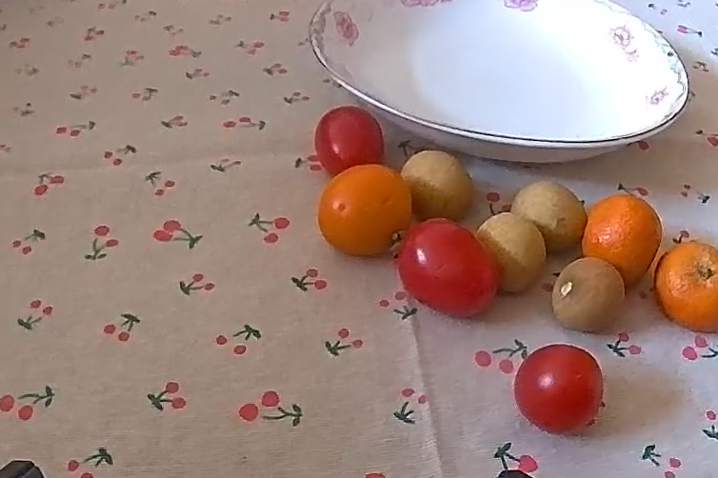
The photo shows the cherry-print cloth near (70, 259), relative to the white flowered bowl near (488, 62), on the left.
Compared with the cherry-print cloth near (70, 259), the tomato near (446, 268) sits to the right in the photo.
The way the white flowered bowl near (488, 62) must go, vertically in the frame, to land at the cherry-print cloth near (70, 259) is down.
Pushing the tomato near (446, 268) to the white flowered bowl near (488, 62) moves it, in depth from the camera, farther
Considering only the image's vertical axis, the way the white flowered bowl near (488, 62) lies from the tomato near (446, 268) is up.
